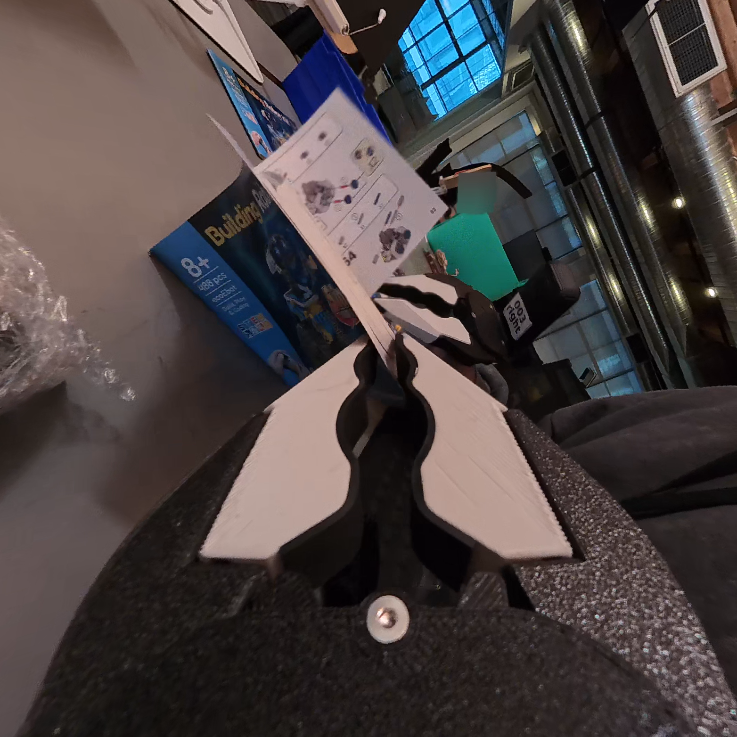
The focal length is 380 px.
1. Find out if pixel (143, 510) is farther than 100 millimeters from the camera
yep
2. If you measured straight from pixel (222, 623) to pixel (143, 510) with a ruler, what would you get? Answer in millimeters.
roughly 143 millimeters
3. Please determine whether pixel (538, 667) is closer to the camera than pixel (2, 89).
yep
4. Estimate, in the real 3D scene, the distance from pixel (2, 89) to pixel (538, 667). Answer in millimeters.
roughly 309 millimeters
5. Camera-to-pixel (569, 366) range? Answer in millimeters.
roughly 1577 millimeters
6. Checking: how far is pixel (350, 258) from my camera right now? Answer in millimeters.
roughly 198 millimeters
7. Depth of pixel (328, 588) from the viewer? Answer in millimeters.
roughly 213 millimeters
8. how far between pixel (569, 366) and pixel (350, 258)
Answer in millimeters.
roughly 1636 millimeters
